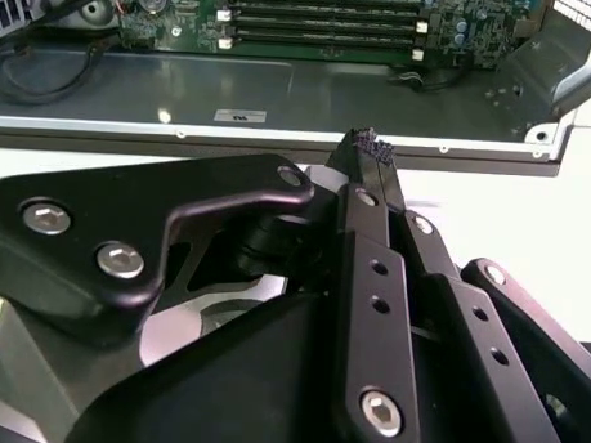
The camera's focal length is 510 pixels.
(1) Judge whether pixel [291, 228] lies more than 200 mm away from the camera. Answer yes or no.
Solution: no
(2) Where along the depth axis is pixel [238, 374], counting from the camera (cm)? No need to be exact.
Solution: 7 cm
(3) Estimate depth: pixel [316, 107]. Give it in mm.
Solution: 324 mm
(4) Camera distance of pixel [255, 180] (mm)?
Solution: 108 mm
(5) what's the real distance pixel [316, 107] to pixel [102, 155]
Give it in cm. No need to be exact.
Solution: 13 cm
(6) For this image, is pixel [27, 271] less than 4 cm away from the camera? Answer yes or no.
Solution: no
